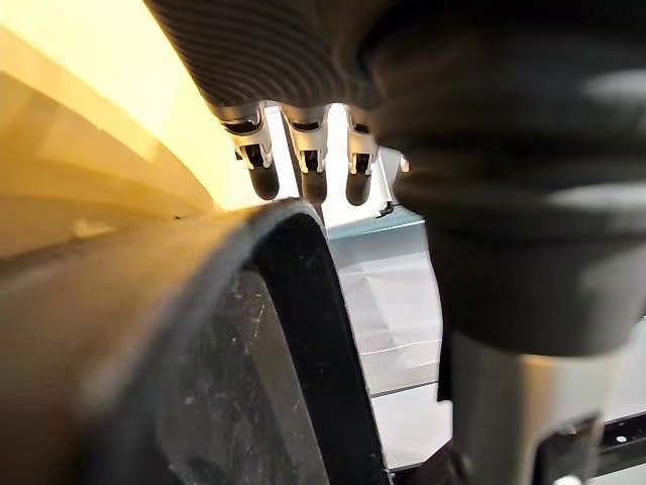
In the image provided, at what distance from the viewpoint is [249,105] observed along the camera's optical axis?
0.09 meters

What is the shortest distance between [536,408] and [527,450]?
0.01 m

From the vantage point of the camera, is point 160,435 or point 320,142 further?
point 320,142

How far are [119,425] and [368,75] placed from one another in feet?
0.25

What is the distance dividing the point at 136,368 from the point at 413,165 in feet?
0.20

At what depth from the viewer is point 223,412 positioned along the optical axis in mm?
88

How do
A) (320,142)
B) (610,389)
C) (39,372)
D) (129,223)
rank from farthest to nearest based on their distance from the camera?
1. (320,142)
2. (129,223)
3. (610,389)
4. (39,372)

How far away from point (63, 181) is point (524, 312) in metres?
0.10

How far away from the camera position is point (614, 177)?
0.05 metres

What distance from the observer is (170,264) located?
0.210ft

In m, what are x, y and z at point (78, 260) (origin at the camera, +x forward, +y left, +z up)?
(0.064, 0.053, -0.002)

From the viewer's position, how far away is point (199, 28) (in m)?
0.06

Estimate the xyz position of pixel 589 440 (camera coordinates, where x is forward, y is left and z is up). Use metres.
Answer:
(0.068, -0.059, -0.044)

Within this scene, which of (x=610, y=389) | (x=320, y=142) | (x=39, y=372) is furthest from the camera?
(x=320, y=142)

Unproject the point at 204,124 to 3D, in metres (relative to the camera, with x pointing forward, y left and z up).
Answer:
(0.136, 0.057, 0.056)

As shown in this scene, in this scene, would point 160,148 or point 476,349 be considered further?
point 160,148

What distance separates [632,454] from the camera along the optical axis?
0.34m

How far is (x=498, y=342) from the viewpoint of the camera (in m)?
0.06

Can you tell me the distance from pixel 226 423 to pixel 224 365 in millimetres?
17

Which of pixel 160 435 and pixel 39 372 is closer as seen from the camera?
pixel 39 372

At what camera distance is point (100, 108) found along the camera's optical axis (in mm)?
78

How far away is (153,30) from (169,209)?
61 millimetres

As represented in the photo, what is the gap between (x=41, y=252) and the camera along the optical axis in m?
0.06
